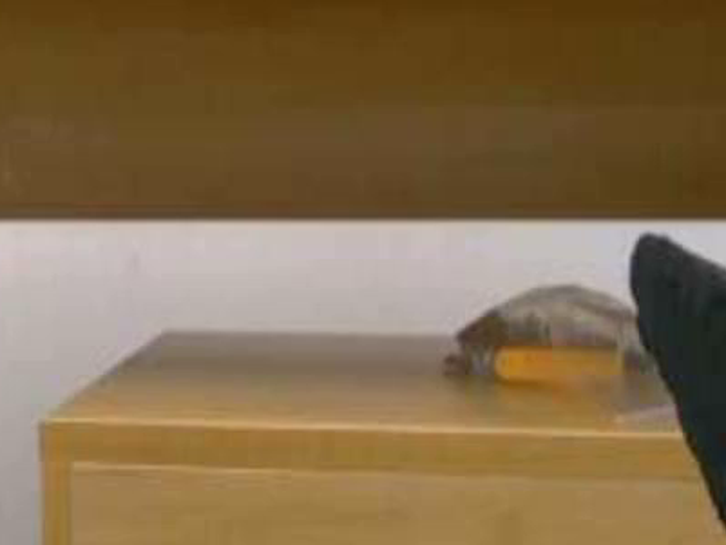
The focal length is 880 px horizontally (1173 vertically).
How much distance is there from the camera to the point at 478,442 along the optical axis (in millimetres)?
393

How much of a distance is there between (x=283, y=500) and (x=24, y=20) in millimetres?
454

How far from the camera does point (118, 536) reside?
1.241 ft

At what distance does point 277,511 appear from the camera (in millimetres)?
385

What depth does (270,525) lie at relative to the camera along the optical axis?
1.263 feet

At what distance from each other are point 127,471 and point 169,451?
0.78 inches

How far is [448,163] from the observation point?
0.720m

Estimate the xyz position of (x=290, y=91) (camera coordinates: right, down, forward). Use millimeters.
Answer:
(-61, -111, 708)

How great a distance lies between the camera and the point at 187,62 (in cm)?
70.1

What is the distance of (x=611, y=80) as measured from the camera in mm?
722

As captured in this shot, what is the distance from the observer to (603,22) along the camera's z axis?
71.8cm

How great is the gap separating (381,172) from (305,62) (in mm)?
91

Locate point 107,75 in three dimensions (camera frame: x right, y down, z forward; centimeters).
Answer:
(-21.1, -12.3, 69.7)

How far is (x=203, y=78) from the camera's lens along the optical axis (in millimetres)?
702

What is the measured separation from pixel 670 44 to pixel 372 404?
16.13 inches

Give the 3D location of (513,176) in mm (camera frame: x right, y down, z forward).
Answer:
(114, -58, 723)
